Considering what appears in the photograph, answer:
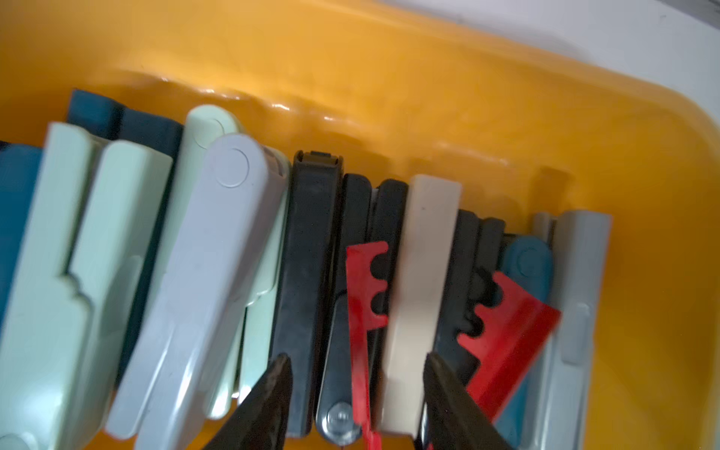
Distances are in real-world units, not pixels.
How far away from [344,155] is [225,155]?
0.253 ft

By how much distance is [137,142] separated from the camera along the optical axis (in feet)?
0.432

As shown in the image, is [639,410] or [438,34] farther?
[639,410]

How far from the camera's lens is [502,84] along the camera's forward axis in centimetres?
11.8

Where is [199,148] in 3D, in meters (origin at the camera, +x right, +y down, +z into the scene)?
(-0.087, -0.038, 0.138)

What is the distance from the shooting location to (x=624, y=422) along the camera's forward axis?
0.134m

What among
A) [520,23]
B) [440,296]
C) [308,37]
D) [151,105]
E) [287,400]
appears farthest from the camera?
[520,23]

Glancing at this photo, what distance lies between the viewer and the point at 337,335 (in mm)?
139

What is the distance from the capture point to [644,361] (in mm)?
131

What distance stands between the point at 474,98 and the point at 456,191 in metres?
0.045

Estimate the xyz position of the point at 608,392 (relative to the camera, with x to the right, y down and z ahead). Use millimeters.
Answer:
(142, 90, 142)

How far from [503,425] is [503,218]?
0.392 ft

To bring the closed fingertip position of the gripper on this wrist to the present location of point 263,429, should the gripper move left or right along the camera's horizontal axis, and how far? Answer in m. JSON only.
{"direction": "left", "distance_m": 0.027}

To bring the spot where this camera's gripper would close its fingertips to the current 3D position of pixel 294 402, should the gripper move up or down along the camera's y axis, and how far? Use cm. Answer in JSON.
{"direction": "down", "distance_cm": 3.6}

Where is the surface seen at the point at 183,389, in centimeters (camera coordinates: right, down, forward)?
(-7.7, 6.9, 11.2)

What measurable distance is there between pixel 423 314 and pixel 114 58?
225mm

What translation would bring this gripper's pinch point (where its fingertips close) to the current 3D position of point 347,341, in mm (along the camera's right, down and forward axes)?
(-6, 11, 45)

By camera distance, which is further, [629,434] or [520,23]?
[520,23]

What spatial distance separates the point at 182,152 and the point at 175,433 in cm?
12.7

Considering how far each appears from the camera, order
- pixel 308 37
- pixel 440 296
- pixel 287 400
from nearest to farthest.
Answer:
pixel 287 400
pixel 308 37
pixel 440 296

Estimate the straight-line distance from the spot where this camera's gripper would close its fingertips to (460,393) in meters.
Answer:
0.037

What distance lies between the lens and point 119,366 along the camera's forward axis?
0.124 meters

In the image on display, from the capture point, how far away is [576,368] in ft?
0.470

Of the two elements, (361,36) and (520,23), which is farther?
(520,23)

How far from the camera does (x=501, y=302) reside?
14.3cm

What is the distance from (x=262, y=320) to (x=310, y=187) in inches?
2.91

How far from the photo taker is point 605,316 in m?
0.151
